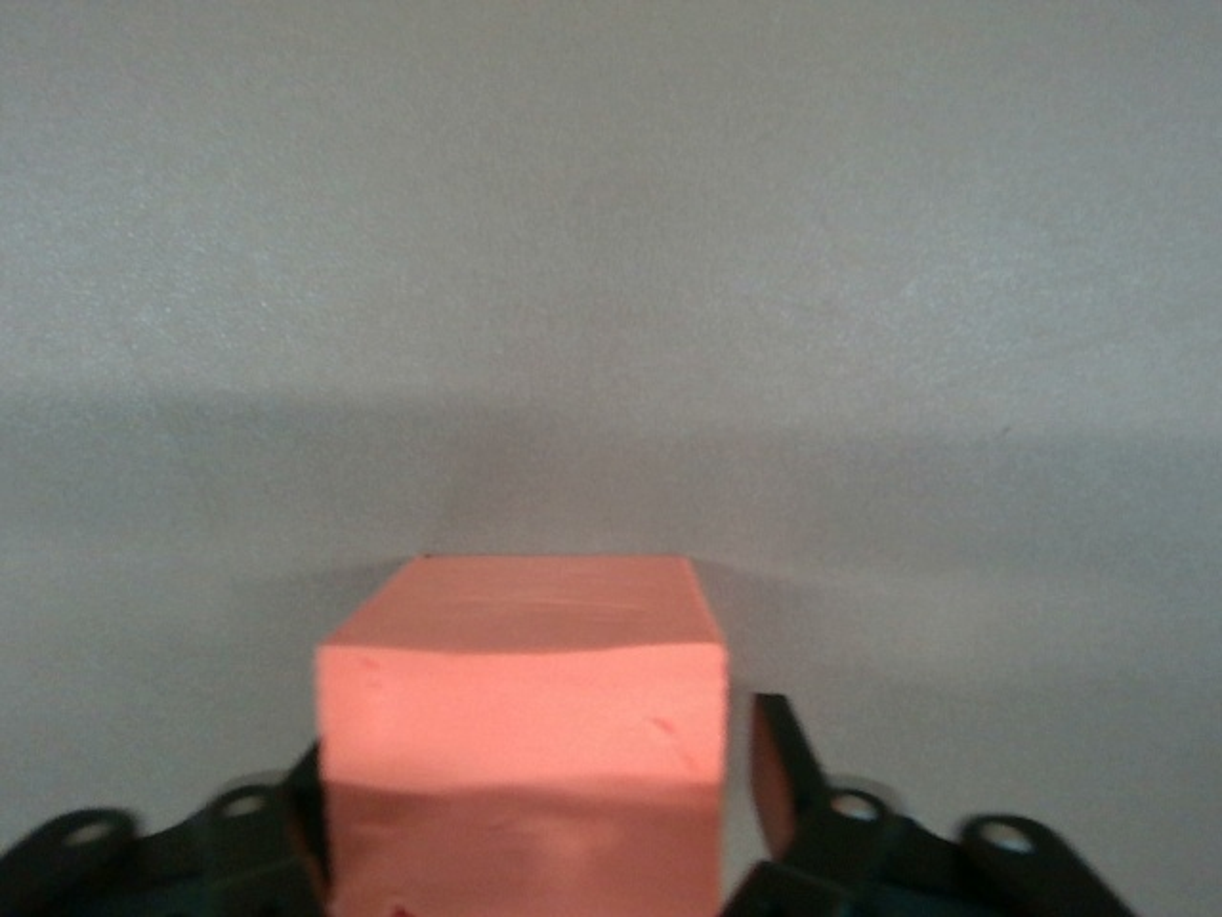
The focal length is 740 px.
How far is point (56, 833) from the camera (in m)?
0.099
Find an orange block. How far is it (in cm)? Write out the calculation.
Pixel: (524, 707)
Edges: (323, 736), (724, 736)
Apparent size = 724 − 323 = 401 px
Physical size ≈ 5.9 cm
Distance from the camera = focal length × physical size / apparent size = 740 × 5.9 / 401 = 10.9 cm
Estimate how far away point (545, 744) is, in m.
0.109
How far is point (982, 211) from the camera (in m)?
0.155
